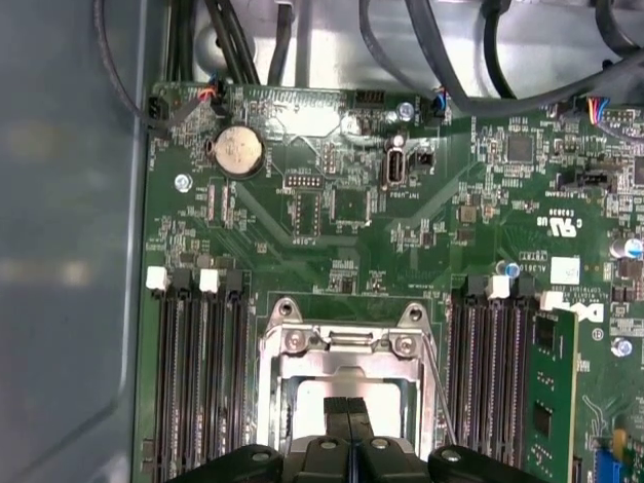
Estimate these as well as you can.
In camera coordinates, the point at (495, 86) has a depth of 18.7 cm.
The point at (194, 418) appears at a camera distance of 17.1 cm.
The estimated depth of the point at (612, 144) from the camera is 18.0 cm.
Comparing the point at (272, 472) and the point at (441, 180), the smaller distance from the camera belongs to the point at (272, 472).
As far as I can tell, the point at (75, 268) is 13.0 cm from the camera.
